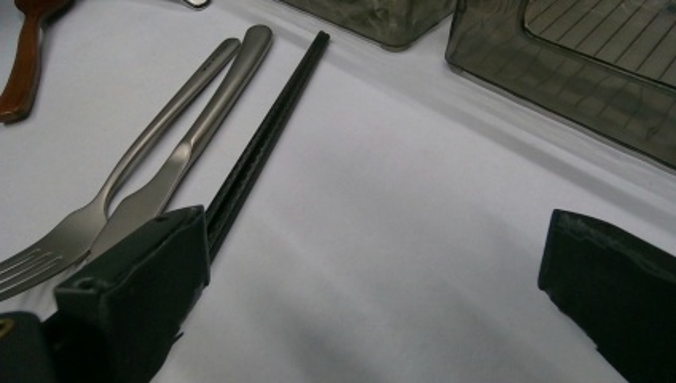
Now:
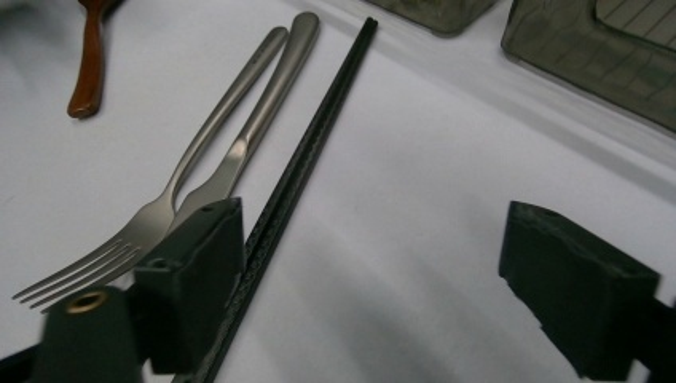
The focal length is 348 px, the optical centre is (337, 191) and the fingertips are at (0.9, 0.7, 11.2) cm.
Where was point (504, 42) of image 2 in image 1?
[448, 55]
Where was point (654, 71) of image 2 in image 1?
[582, 80]
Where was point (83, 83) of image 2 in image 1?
[13, 87]
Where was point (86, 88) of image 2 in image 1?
[16, 92]
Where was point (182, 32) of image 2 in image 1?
[130, 41]
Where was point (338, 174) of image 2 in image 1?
[287, 177]
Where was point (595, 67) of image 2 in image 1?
[530, 78]
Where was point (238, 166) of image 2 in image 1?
[180, 170]
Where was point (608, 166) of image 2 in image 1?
[546, 167]
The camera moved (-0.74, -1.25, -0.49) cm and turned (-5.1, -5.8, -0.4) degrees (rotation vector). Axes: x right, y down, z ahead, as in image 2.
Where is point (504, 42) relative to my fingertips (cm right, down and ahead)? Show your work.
Match in image 1: (448, 55)
Lens distortion: small
Without the rotation = (448, 55) rotated by (5.1, 5.8, 0.4) degrees = (495, 12)
Shift in y = 12 - 42 = -30 px
Pixels from centre = 12 - 191 = -179 px
Depth = (focal length * move down - pixels from centre * move ahead) / shift = (348 * (-1.25) - (-179) * (-0.49)) / (-30) = (-435 - 87.71) / (-30) = -522.71 / (-30) = 17.4 cm
Right of the camera = (x - centre x) * depth / focal length = (504 - 337) * 17.4 / 348 = 8.3 cm
Down from the camera = (y - centre y) * depth / focal length = (42 - 191) * 17.4 / 348 = -7.5 cm
From the fingertips = (right, down, depth) - fingertips = (8.3, -7.5, 17.4) - (0.9, 0.7, 11.2) = (7.4, -8.2, 6.2) cm
Between the fingers? no
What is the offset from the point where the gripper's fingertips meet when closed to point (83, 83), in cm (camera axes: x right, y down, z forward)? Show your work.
Match in image 1: (13, 87)
Lens distortion: small
Without the rotation = (13, 87) rotated by (5.1, 5.8, 0.4) degrees = (66, 61)
Shift in y = 61 - 83 = -22 px
Pixels from centre = 61 - 191 = -130 px
Depth = (focal length * move down - pixels from centre * move ahead) / shift = (348 * (-1.25) - (-130) * (-0.49)) / (-22) = (-435 - 63.7) / (-22) = -498.7 / (-22) = 22.7 cm
Right of the camera ≈ -16.8 cm
Down from the camera ≈ -7.1 cm
From the fingertips = (right, down, depth) - fingertips = (-16.8, -7.1, 22.7) - (0.9, 0.7, 11.2) = (-17.7, -7.8, 11.5) cm
Between the fingers? no
